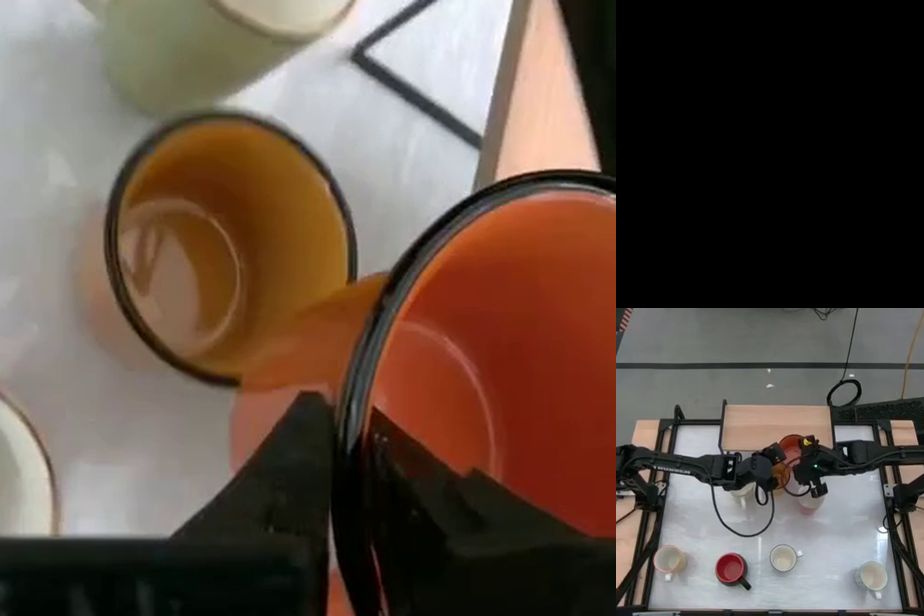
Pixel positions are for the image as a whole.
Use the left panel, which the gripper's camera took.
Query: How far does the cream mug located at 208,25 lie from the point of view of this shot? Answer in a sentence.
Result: The estimated depth of the cream mug located at 208,25 from the camera is 0.221 m.
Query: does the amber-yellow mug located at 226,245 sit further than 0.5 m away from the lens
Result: No
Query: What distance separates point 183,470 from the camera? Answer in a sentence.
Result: Along the camera's viewing axis, point 183,470 is 0.315 m out.
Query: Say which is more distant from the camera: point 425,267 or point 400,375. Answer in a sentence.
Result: Out of point 425,267 and point 400,375, the one further from the camera is point 400,375.
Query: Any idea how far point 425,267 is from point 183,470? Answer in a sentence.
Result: The 3D distance between point 425,267 and point 183,470 comes to 0.247 m.
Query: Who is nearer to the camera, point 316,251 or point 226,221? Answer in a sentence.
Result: From the camera's viewpoint, the closer of point 316,251 and point 226,221 is point 316,251.
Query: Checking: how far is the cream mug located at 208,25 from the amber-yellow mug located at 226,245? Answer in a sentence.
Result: The cream mug located at 208,25 and the amber-yellow mug located at 226,245 are 0.124 m apart.
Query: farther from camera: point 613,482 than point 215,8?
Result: No
